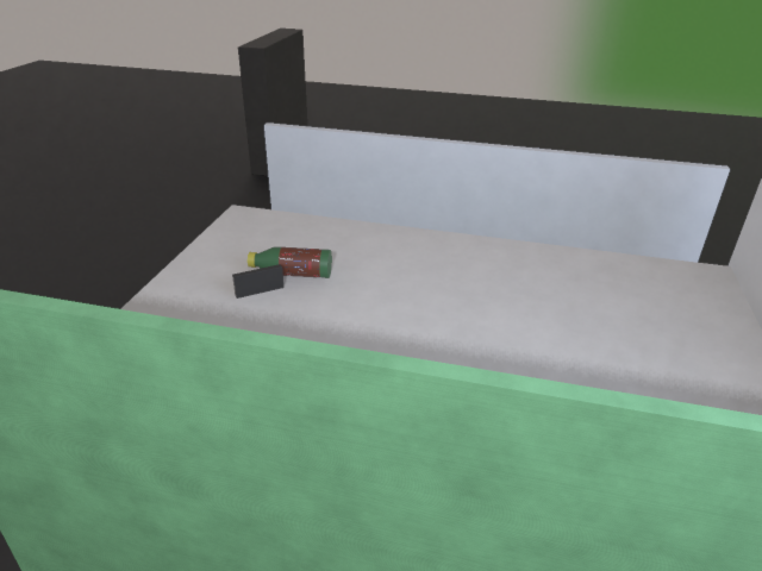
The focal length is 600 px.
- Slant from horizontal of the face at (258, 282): 90 deg
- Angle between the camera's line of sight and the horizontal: 33 deg
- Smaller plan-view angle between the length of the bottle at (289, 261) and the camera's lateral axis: 5 deg
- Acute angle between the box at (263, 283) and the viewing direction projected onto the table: 64 deg
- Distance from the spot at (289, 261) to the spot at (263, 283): 66 mm
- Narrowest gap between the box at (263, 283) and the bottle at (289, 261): 14 mm
